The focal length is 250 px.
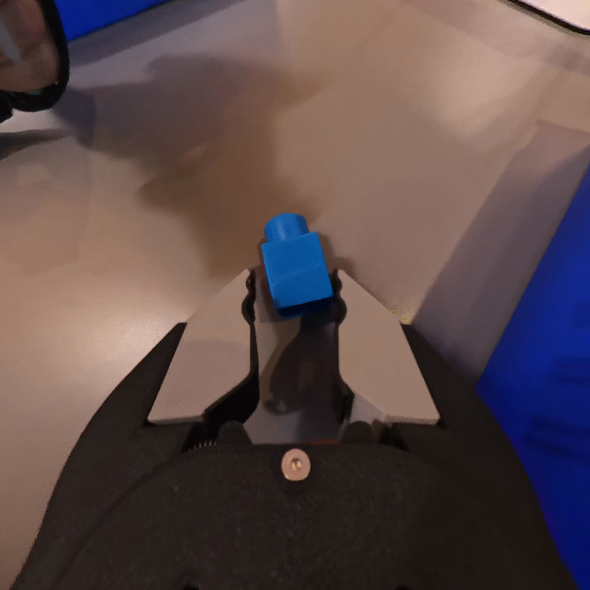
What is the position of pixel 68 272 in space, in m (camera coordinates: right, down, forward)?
(-0.157, -0.016, 0.171)

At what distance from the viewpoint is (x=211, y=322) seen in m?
0.093

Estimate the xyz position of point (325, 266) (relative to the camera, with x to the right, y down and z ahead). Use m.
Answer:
(0.016, -0.015, 0.127)

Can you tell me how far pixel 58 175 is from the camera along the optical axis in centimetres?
19.6

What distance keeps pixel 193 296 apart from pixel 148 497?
12.8 centimetres

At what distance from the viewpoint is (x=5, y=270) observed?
6.87 inches

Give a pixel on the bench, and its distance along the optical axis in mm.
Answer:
(127, 255), 172 mm

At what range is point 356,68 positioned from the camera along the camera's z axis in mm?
208

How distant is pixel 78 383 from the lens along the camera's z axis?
0.492ft

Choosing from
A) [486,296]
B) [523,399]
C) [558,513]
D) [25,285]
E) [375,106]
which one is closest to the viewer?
[558,513]

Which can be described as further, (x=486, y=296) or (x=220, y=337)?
(x=486, y=296)

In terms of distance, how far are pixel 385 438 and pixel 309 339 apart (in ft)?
0.283

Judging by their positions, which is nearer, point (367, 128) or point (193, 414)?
point (193, 414)

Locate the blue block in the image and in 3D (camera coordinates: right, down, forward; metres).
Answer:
[295,274], at (0.000, -0.010, 0.127)

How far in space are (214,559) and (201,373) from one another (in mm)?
42

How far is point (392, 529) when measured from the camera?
4.2 centimetres

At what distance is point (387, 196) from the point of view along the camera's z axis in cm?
17.3

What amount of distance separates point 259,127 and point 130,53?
0.521 feet

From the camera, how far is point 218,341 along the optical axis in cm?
8.4
